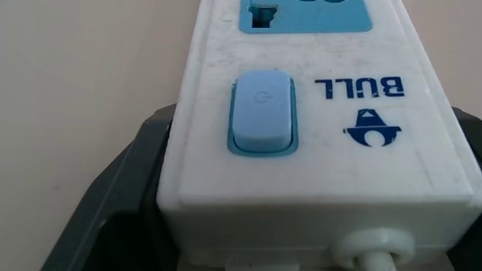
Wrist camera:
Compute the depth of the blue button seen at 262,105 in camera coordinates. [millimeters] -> 65mm.
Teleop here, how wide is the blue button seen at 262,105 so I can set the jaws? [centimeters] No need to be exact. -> 1cm.
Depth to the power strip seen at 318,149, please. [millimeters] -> 63mm.
